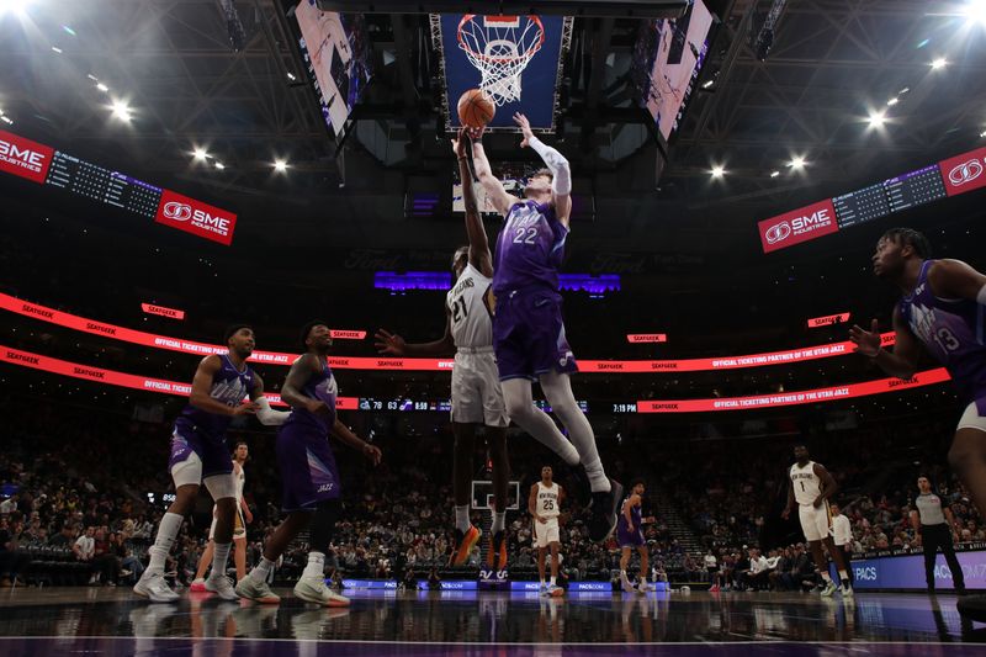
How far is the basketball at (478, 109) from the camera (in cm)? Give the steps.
Endpoints: (476, 88), (476, 129)
Real size ≈ 29.4 cm
Size in pixels = 129 − 88 = 41 px
Focal length ≈ 680 px
Depth = focal length × real size / size in pixels = 680 × 29.4 / 41 = 487.6 cm
